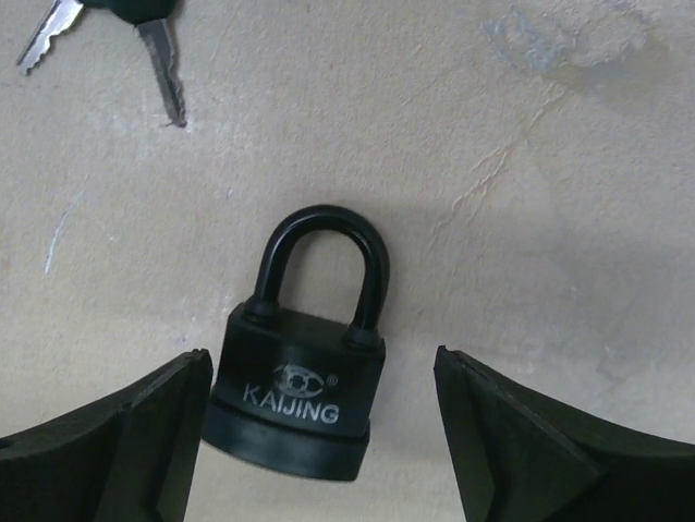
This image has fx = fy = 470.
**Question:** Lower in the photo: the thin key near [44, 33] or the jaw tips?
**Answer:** The jaw tips.

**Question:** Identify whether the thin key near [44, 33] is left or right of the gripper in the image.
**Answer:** Left.

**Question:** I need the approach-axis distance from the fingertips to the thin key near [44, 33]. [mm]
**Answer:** 78 millimeters.

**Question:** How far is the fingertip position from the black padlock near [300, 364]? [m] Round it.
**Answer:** 0.01 meters.

